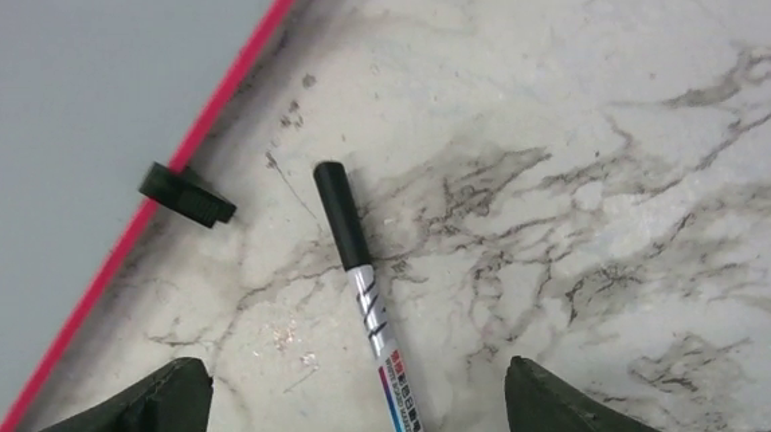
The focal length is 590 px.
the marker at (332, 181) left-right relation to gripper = left
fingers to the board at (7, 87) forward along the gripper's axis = 9.7 cm
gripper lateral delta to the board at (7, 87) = 11.8 cm left
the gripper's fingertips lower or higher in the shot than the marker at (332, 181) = lower
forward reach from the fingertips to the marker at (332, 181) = 9.3 cm
